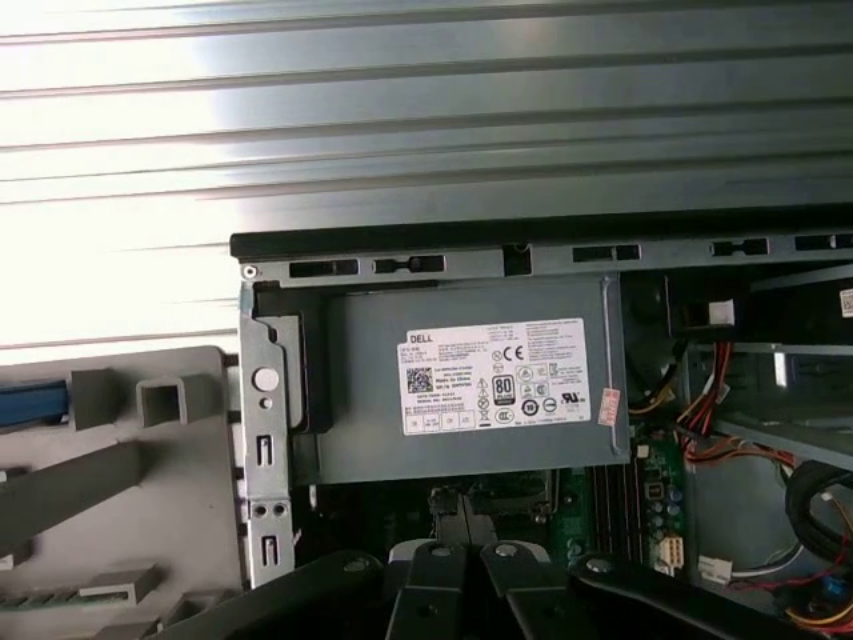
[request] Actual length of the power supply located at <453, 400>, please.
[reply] Lengthwise, the power supply located at <453, 400> comes in at around 4.7 in.
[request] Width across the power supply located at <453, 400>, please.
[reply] The breadth of the power supply located at <453, 400> is about 3.1 in.
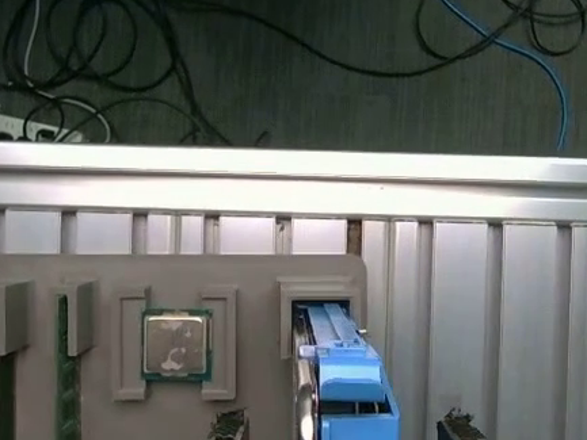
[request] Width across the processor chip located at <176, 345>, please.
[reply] The breadth of the processor chip located at <176, 345> is about 1.4 in.
